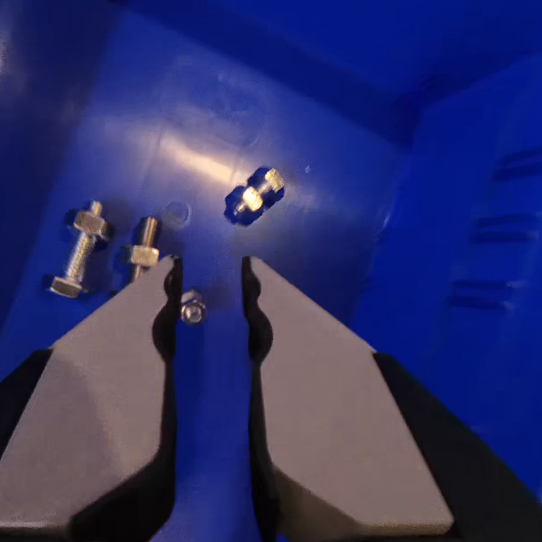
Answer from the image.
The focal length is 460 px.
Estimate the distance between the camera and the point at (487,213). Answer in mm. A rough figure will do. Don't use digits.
One hundred seventy-seven millimetres

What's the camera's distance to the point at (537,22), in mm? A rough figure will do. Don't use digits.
One hundred seventy-one millimetres

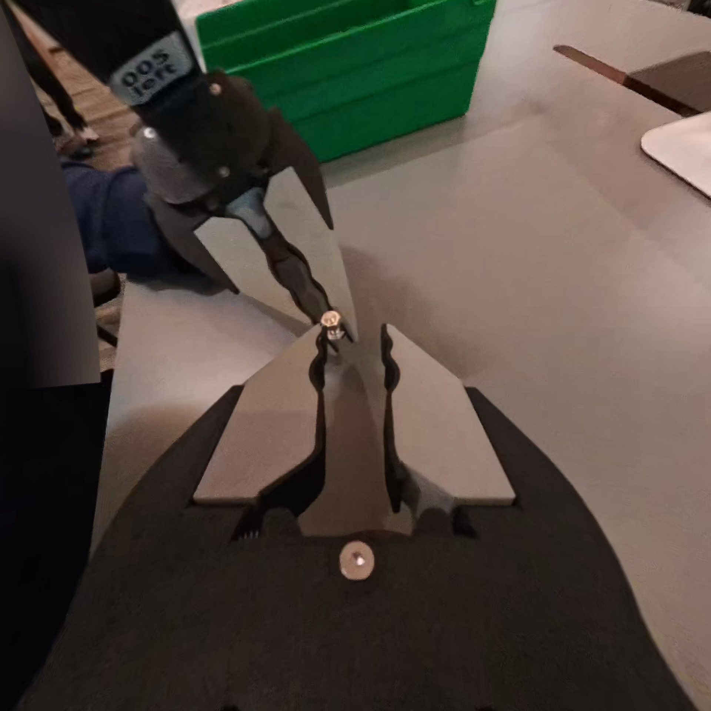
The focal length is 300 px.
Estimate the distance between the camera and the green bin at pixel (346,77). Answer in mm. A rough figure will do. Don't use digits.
Two hundred eighty-four millimetres

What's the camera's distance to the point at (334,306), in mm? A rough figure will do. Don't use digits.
One hundred sixty-eight millimetres

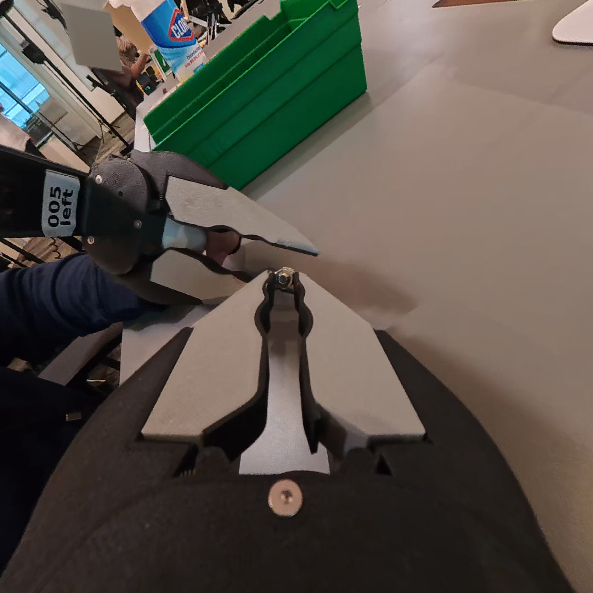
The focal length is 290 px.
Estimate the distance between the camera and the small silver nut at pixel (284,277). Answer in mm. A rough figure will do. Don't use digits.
One hundred thirty-seven millimetres

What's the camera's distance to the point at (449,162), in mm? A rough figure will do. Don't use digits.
Two hundred forty-seven millimetres

